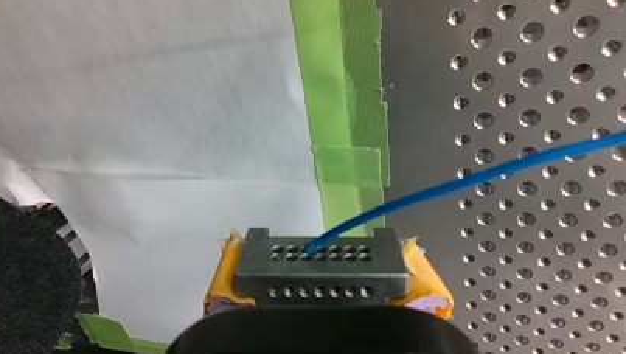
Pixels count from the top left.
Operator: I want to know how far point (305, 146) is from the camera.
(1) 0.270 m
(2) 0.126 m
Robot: (1) 0.270 m
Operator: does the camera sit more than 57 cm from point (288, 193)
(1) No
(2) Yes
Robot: (1) No
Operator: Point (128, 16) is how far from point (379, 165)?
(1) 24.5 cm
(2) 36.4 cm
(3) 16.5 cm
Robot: (3) 16.5 cm
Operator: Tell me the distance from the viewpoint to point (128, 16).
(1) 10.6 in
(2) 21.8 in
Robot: (1) 10.6 in
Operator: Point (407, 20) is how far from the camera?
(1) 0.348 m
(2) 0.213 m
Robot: (2) 0.213 m
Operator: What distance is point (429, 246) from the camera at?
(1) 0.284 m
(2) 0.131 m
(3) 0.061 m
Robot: (1) 0.284 m
